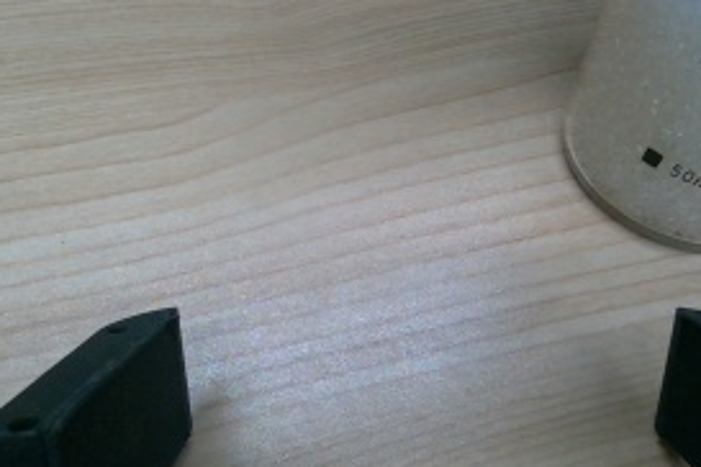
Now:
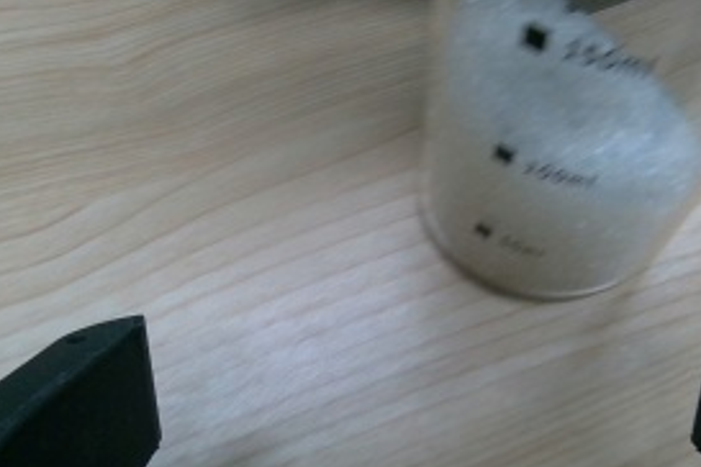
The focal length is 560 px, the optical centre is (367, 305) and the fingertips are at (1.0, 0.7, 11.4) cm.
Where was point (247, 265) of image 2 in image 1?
[379, 181]
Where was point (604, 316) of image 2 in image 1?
out of view
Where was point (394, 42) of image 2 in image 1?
out of view
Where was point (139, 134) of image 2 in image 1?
[273, 48]
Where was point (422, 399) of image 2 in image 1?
[558, 330]
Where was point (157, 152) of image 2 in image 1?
[291, 66]
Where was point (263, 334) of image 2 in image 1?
[392, 249]
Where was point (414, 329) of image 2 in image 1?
[553, 262]
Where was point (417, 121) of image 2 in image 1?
[560, 65]
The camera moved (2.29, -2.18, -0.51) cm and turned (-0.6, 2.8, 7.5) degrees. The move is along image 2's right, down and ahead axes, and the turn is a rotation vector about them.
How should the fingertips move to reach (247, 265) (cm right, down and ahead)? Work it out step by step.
In image 1: (379, 181)
Lens distortion: small
Corrected for the turn = (379, 181) rotated by (0.6, -2.8, -7.5) degrees = (335, 176)
Disparity in y = 176 − 265 = -89 px
Pixels from centre = 176 − 305 = -129 px
Depth = (focal length × move down − pixels from centre × move ahead) / disparity = (560 × (-2.18) − (-129) × (-0.51)) / (-89) = (-1220.8 − 65.79) / (-89) = -1286.59 / (-89) = 14.5 cm
Right of the camera = (x − centre x) × depth / focal length = (247 − 367) × 14.5 / 560 = -3.1 cm
Down from the camera = (y − centre y) × depth / focal length = (265 − 305) × 14.5 / 560 = -1.0 cm
Offset = (right, down, depth) − fingertips = (-3.1, -1.0, 14.5) − (1.0, 0.7, 11.4) = (-4.1, -1.7, 3.1) cm
If I closed now, would that point be between the fingertips? no
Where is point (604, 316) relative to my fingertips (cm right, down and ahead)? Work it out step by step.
In image 1: out of view, so can't triangulate
Estimated depth ≈ 13.4 cm
Right of the camera = (x − centre x) × depth / focal length = (604 − 367) × 13.4 / 560 = 5.7 cm
Down from the camera = (y − centre y) × depth / focal length = (316 − 305) × 13.4 / 560 = 0.3 cm
Offset = (right, down, depth) − fingertips = (5.7, 0.3, 13.4) − (1.0, 0.7, 11.4) = (4.7, -0.4, 2.0) cm
If I closed now, would that point be between the fingertips? no
